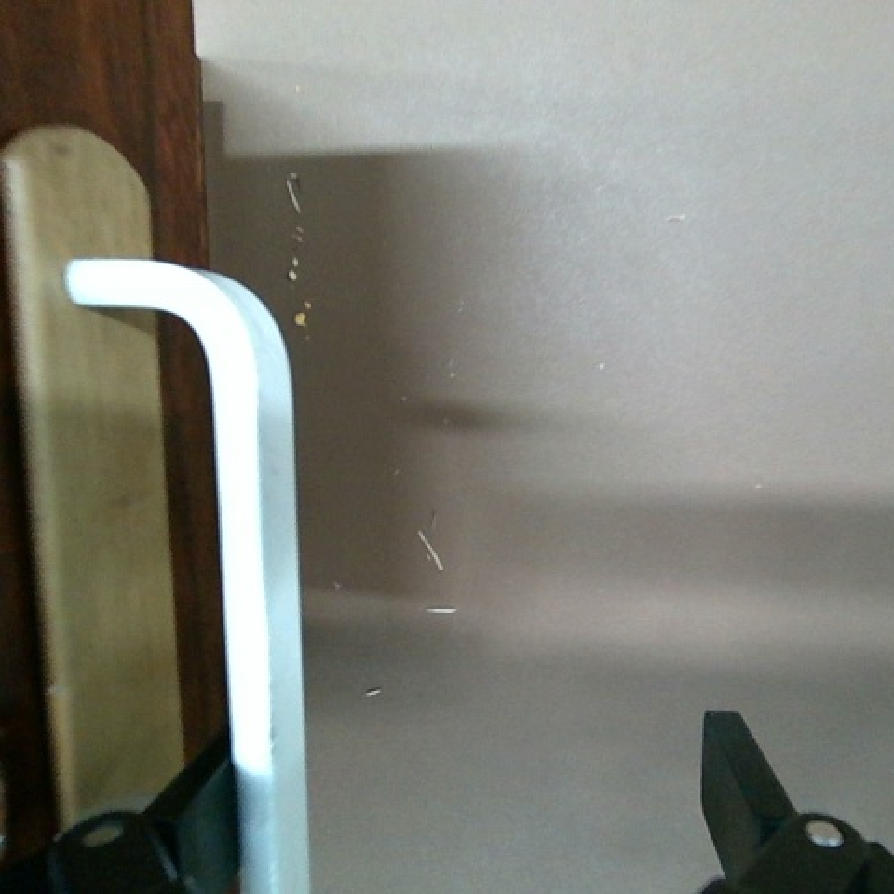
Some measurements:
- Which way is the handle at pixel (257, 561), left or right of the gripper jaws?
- left
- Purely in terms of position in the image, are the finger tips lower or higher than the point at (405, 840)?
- higher
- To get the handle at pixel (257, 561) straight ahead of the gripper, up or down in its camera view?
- up
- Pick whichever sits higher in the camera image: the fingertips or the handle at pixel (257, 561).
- the handle at pixel (257, 561)
